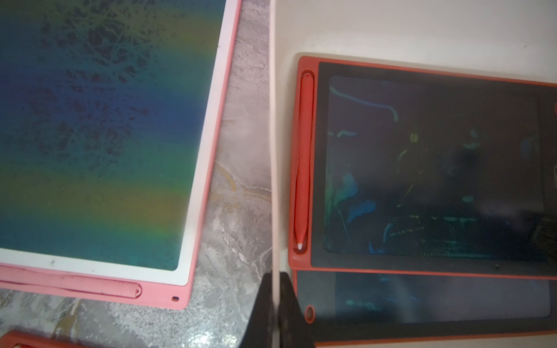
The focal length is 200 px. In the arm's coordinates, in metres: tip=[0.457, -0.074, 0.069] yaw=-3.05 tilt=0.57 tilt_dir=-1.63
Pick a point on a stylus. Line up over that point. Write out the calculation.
Stylus: pixel (306, 83)
Going straight down, the gripper lands at: (269, 248)
Error right in the image ≈ 0.026 m
Error up in the image ≈ 0.114 m
Image right, in the arm's axes = (cos(yaw), sin(yaw)) = (cos(-3.05), sin(-3.05)) = (-0.996, -0.091)
Image up, in the arm's axes = (-sin(yaw), cos(yaw)) = (0.091, -0.996)
Move = error right × image right + error up × image up = 0.026 × (-0.996, -0.091) + 0.114 × (0.091, -0.996) = (-0.016, -0.116) m
New position = tip + move = (0.457, -0.074) + (-0.016, -0.116) = (0.441, -0.190) m
Length of the move = √((-0.016)² + (-0.116)²) = 0.117 m
Lined up already (within 0.02 m)? 0.117 ≥ 0.02, so no
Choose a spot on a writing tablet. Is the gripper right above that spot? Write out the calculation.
Writing tablet: pixel (424, 186)
Going straight down, the gripper lands at: (269, 248)
Error right in the image ≈ 0.118 m
Error up in the image ≈ 0.044 m
Image right, in the arm's axes = (cos(yaw), sin(yaw)) = (cos(-3.05), sin(-3.05)) = (-0.996, -0.091)
Image up, in the arm's axes = (-sin(yaw), cos(yaw)) = (0.091, -0.996)
Move = error right × image right + error up × image up = 0.118 × (-0.996, -0.091) + 0.044 × (0.091, -0.996) = (-0.114, -0.055) m
New position = tip + move = (0.457, -0.074) + (-0.114, -0.055) = (0.343, -0.129) m
Length of the move = √((-0.114)² + (-0.055)²) = 0.127 m
Lined up (within 0.02 m)? 0.127 ≥ 0.02, so no
